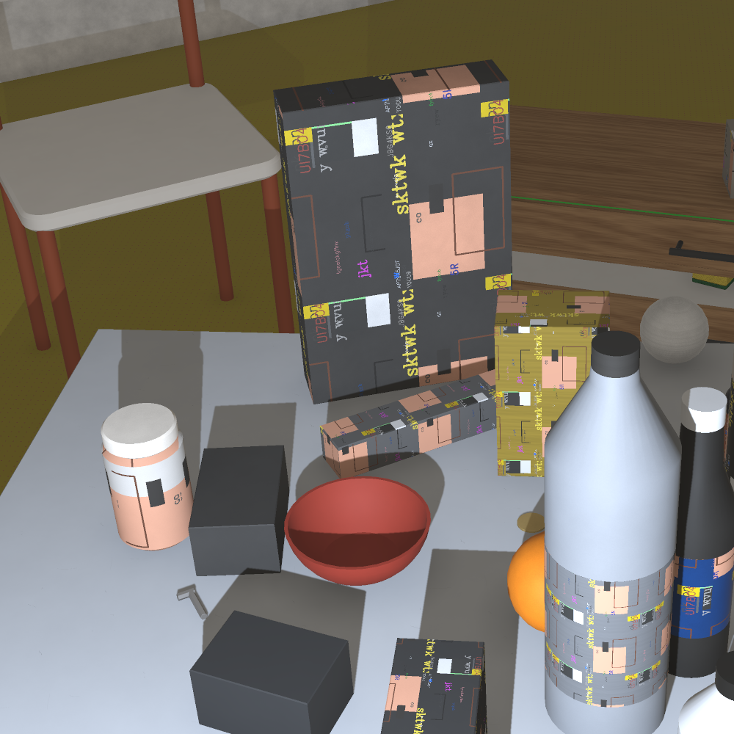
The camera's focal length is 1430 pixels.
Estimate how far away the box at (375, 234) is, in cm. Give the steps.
Actual size ~ 20.8 cm
Edges: (290, 244), (511, 220)
Apparent size = sqrt((511 - 290)**2 + (244 - 220)**2) = 222 px
Depth = focal length * actual size / apparent size = 1430 * 20.8 / 222 = 134.0 cm
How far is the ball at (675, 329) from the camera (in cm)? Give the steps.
Actual size ~ 6.5 cm
Edges: (642, 319), (706, 340)
Apparent size = sqrt((706 - 642)**2 + (340 - 319)**2) = 67 px
Depth = focal length * actual size / apparent size = 1430 * 6.5 / 67 = 138.7 cm
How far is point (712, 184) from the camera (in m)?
2.121
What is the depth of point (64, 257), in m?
3.120
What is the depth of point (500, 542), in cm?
121.3
